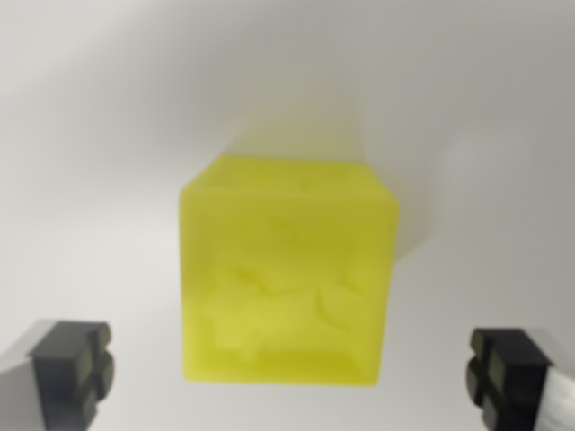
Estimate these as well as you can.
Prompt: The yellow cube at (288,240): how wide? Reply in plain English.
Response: 53 mm wide.

